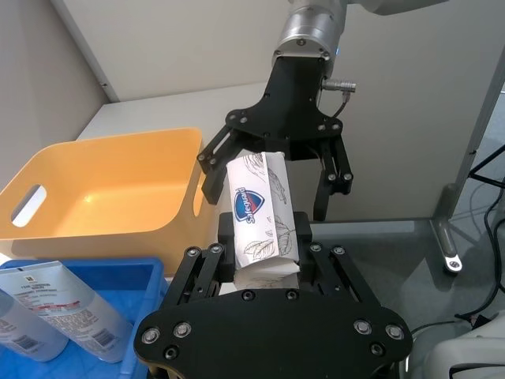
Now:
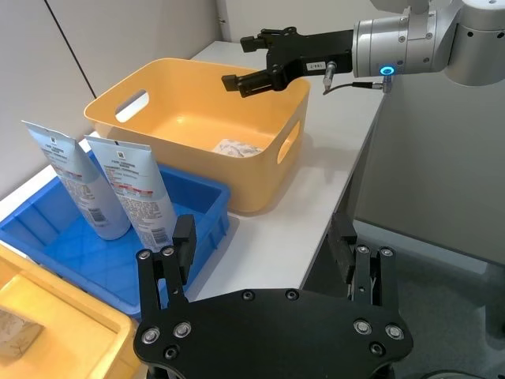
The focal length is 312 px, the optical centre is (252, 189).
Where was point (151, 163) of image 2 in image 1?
[67, 276]
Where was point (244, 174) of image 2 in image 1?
[169, 241]
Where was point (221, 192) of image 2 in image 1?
[153, 266]
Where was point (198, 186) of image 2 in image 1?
[128, 268]
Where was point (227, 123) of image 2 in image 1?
[139, 188]
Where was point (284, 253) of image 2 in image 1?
hidden
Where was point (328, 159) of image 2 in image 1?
hidden
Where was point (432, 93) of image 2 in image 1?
hidden
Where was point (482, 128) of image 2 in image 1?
[365, 114]
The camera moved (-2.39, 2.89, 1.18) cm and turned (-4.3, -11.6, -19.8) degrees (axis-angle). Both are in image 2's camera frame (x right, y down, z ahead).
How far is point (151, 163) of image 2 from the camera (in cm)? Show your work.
Match in image 1: (67, 276)
Lens distortion: small
Without the rotation = (67, 276) rotated by (4.3, 11.6, 19.8) degrees = (132, 194)
Disparity in y = 194 - 163 = 31 px
Pixels from centre = 194 - 189 = 5 px
Depth = (focal length · move down - pixels from centre · move ahead) / disparity = (312 · 2.89 - 5 · 1.18) / 31 = (901.68 - 5.9) / 31 = 895.78 / 31 = 28.9 cm
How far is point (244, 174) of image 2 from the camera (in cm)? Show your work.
Match in image 1: (169, 241)
Lens distortion: small
Without the rotation = (169, 241) rotated by (4.3, 11.6, 19.8) degrees = (225, 197)
Disparity in y = 197 - 174 = 23 px
Pixels from centre = 197 - 189 = 8 px
Depth = (focal length · move down - pixels from centre · move ahead) / disparity = (312 · 2.89 - 8 · 1.18) / 23 = (901.68 - 9.44) / 23 = 892.24 / 23 = 38.8 cm
